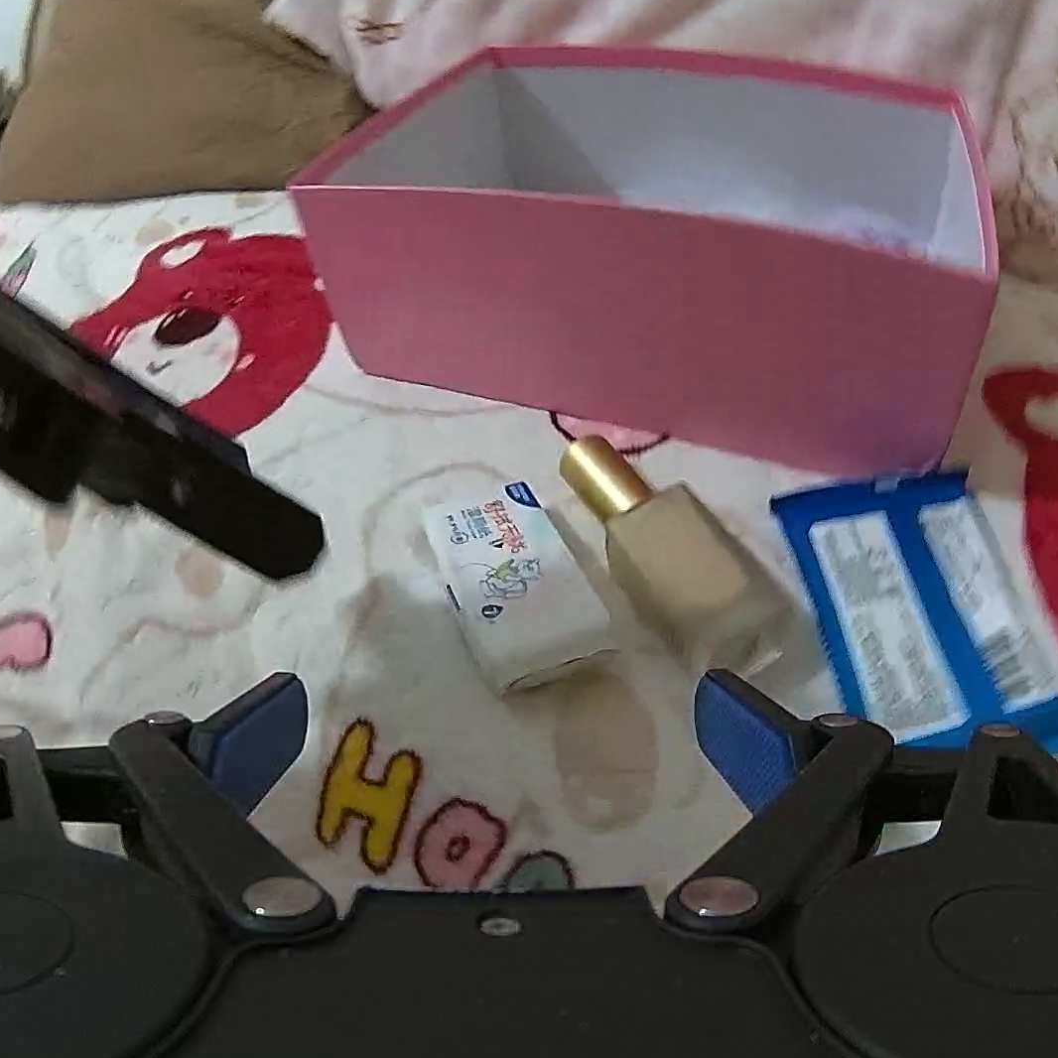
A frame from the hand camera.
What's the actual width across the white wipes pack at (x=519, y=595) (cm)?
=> 4.1 cm.
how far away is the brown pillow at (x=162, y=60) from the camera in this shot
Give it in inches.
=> 19.9 in.
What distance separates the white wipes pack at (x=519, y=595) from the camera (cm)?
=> 22.0 cm.
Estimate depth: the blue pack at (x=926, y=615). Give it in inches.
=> 7.7 in.
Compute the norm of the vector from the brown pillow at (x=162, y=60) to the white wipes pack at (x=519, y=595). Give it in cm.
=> 58.8 cm.
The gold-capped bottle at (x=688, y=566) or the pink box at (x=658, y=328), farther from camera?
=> The pink box.
